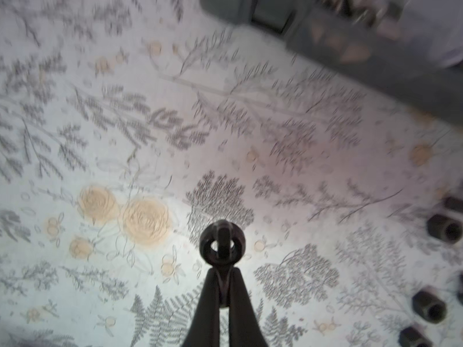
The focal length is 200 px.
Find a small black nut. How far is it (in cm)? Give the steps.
Position in the image: (429, 306)
Edge pixels: (422, 317), (435, 296)
Size in the image = √((435 - 422)² + (317 - 296)²) = 25 px
Real size ≈ 2.1 cm
Distance from the camera = focal length × real size / size in the image = 200 × 2.1 / 25 = 16.8 cm
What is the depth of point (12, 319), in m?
0.166
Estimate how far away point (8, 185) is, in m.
0.155
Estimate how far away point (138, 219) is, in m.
0.162
